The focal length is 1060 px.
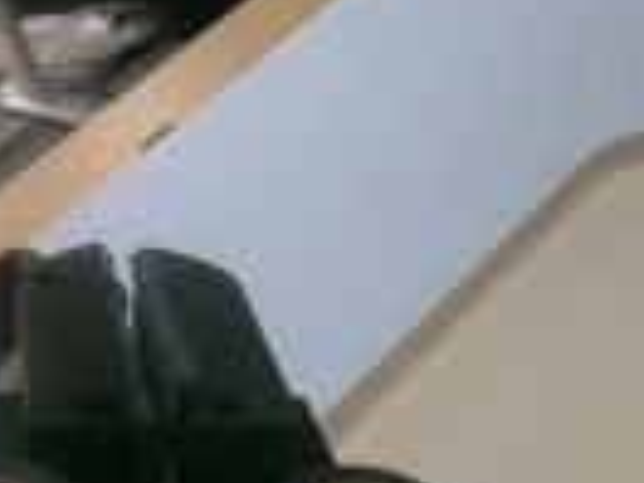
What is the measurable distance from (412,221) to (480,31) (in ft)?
0.532

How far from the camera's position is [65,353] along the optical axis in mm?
96

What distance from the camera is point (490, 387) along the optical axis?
382 millimetres

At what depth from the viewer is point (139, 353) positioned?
11.1 centimetres

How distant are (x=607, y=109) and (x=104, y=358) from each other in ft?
1.440

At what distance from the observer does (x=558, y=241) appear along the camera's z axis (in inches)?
17.24

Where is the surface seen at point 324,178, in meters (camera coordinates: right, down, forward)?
(-0.001, -0.029, 0.514)

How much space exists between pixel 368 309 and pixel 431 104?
14.9 cm

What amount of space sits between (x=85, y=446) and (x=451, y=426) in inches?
11.66

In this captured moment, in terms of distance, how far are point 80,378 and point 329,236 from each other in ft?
1.270

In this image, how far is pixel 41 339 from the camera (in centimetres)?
9.8

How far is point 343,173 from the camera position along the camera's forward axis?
0.516 metres

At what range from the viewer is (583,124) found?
503mm

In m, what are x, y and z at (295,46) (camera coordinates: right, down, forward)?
(-0.019, -0.110, 0.637)

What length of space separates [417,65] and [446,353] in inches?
8.81

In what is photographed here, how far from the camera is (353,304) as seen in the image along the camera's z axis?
0.436 m

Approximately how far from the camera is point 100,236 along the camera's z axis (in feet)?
1.712

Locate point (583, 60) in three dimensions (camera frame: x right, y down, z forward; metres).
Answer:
(0.114, -0.081, 0.546)
